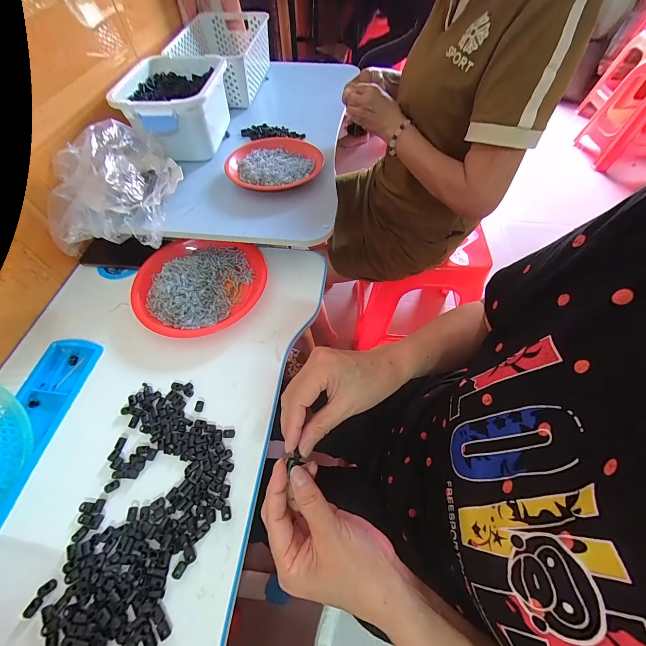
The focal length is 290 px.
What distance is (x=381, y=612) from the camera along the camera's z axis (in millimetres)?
208

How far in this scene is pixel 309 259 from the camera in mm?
566

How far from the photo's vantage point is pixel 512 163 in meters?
0.47

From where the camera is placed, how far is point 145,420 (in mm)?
415

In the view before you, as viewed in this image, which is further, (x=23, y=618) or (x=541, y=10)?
(x=541, y=10)

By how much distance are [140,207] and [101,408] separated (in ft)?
1.15

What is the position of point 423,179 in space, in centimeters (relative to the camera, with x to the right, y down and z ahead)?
(18.7, -26.6, 54.6)

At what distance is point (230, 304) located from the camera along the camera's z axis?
519mm

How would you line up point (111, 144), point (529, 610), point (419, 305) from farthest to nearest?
point (419, 305), point (111, 144), point (529, 610)

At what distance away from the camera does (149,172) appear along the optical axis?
61.5 centimetres

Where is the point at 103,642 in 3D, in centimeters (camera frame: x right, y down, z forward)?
(-22.3, 32.5, 29.9)

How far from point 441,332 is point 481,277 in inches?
23.90

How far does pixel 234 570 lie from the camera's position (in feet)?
1.08

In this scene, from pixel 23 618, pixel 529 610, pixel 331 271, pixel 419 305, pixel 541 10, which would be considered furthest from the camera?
pixel 419 305

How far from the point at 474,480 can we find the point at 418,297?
3.844 ft

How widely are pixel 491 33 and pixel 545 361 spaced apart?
514mm

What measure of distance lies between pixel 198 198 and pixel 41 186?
0.26 m

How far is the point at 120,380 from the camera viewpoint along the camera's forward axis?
1.490 feet

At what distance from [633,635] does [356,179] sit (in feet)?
2.96

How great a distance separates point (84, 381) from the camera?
18.35 inches

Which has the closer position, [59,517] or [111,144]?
[59,517]

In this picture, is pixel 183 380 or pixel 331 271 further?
pixel 331 271

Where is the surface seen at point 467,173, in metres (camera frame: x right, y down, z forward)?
(0.244, -0.252, 0.495)
